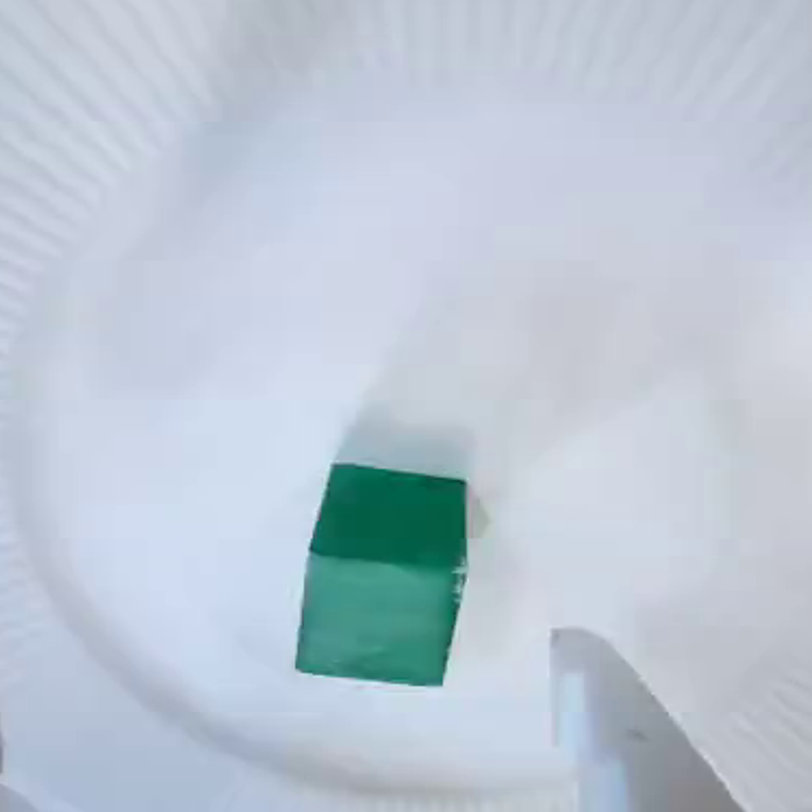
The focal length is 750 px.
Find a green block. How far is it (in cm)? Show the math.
Position in the image: (385, 574)
Opposite edges: (372, 680), (398, 468)
Size in pixels = sqrt((398 - 372)**2 + (680 - 468)**2) = 214 px
Physical size ~ 3.2 cm
Depth = focal length * physical size / size in pixels = 750 * 3.2 / 214 = 11.2 cm
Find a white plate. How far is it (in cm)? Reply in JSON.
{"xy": [448, 92], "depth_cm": 10.0}
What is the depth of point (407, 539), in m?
0.11
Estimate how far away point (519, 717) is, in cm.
14.7
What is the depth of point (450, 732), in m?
0.15
